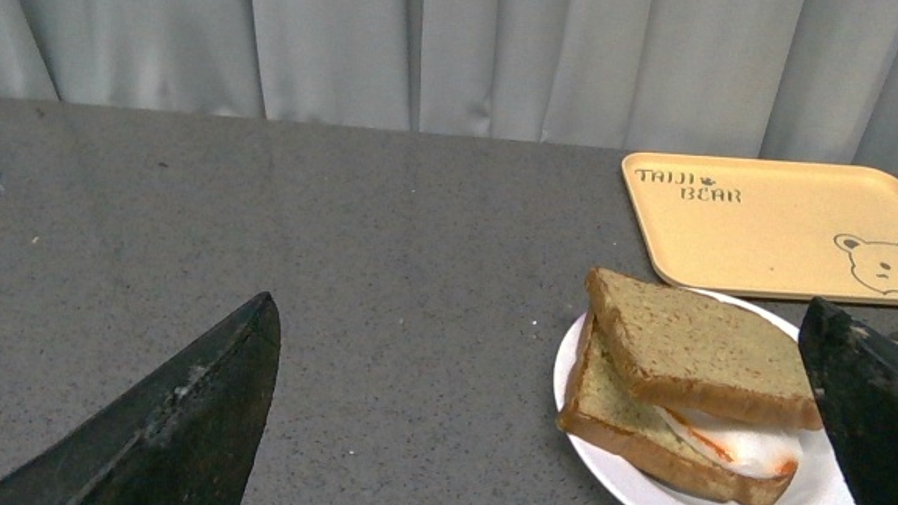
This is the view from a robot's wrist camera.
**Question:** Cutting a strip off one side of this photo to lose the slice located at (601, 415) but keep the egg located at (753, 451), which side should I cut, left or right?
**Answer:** left

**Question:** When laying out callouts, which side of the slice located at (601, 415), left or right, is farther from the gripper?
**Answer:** right

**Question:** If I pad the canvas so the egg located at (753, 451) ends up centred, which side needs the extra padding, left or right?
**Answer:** right

